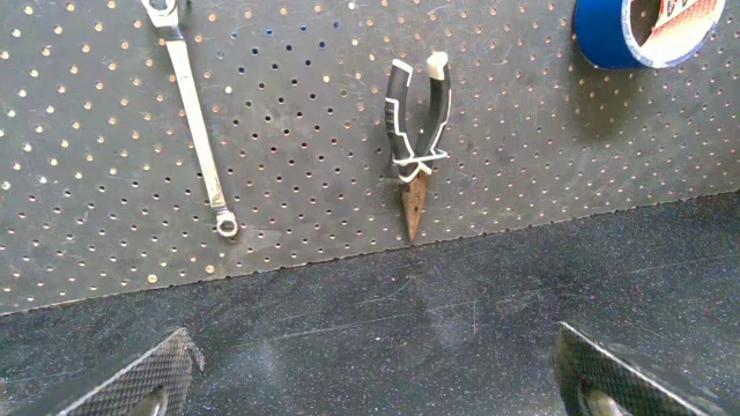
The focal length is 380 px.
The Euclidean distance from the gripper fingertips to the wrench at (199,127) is 25.4 centimeters.
